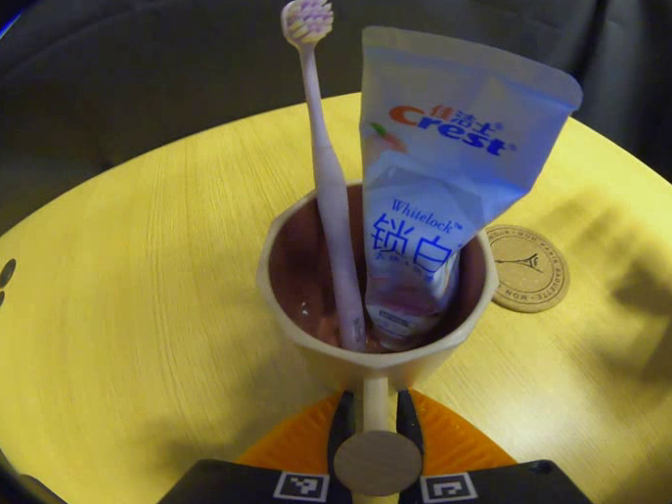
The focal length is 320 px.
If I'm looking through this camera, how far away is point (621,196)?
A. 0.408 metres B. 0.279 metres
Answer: B. 0.279 metres
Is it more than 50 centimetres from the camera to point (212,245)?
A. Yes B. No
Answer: B. No
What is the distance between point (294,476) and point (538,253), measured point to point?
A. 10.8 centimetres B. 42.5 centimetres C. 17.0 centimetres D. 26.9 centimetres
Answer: D. 26.9 centimetres
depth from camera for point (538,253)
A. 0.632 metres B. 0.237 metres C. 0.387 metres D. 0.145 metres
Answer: B. 0.237 metres
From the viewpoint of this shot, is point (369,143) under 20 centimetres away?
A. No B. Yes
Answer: B. Yes
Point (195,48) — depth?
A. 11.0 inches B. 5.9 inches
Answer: A. 11.0 inches
